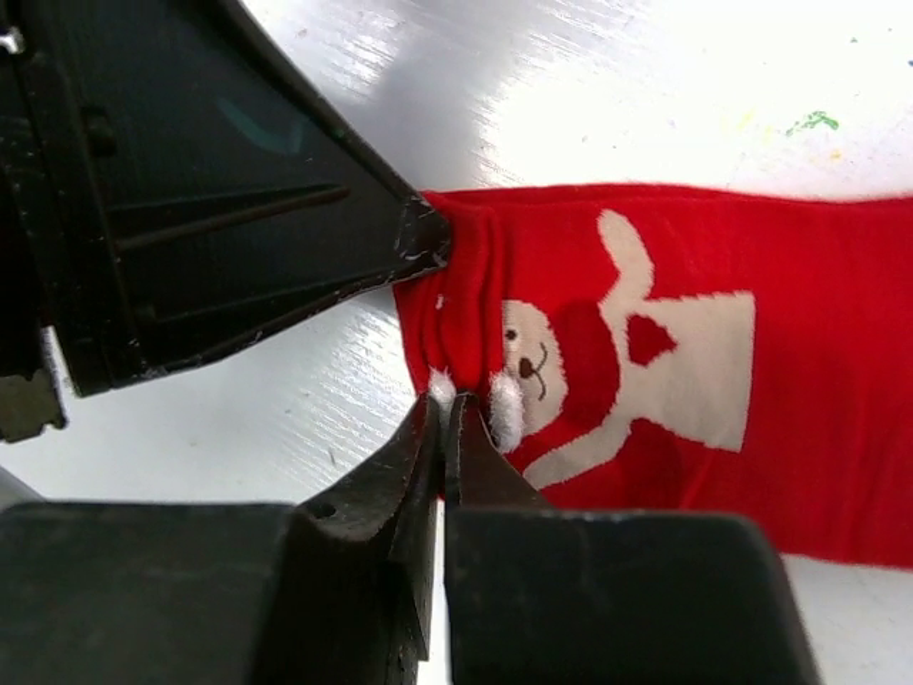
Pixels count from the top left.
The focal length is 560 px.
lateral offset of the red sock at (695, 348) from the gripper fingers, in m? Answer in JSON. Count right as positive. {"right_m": 0.059}
